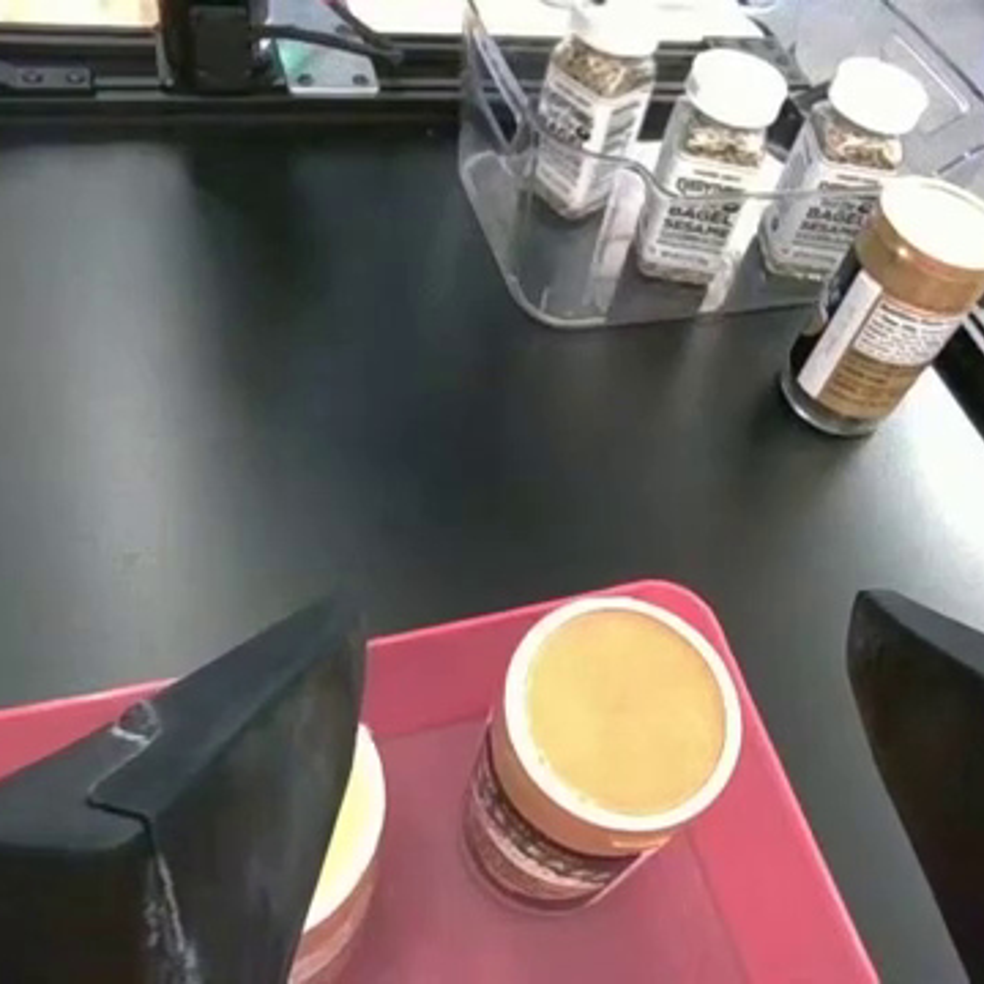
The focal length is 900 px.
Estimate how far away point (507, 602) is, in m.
0.35
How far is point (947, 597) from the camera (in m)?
0.40
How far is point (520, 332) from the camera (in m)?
0.44
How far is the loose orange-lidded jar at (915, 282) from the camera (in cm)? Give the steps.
True span ~ 12.2 cm
Edges: (837, 435), (963, 190)
Apparent span = sqrt((963 - 837)**2 + (435 - 190)**2) = 276 px
Distance = focal length * true span / apparent span = 900 * 12.2 / 276 = 39.8 cm
